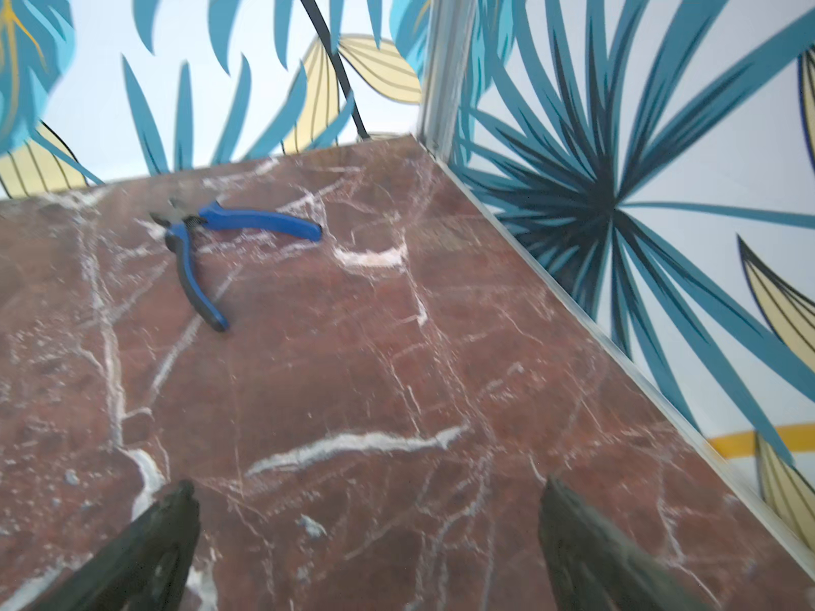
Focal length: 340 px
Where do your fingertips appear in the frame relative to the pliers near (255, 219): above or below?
below
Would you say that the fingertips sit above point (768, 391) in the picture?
no
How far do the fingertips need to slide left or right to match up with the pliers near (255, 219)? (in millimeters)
102 left
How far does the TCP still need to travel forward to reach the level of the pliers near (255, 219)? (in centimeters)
24.2
